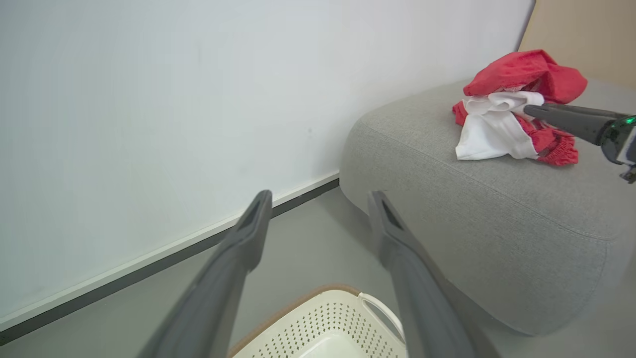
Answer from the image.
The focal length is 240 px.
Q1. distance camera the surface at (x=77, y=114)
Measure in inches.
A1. 14.5

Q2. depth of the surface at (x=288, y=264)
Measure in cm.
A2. 62.6

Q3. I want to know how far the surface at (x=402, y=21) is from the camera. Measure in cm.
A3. 67.3

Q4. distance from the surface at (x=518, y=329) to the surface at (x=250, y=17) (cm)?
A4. 76.2

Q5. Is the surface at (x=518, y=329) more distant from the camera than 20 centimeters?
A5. yes

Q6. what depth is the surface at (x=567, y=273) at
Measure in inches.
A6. 12.6

